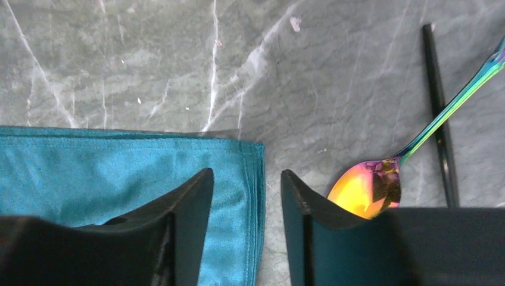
[request] What's the distance between the gripper's fingertips and the cloth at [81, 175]?
A: 14 centimeters B: 22 centimeters
[reply] A: 14 centimeters
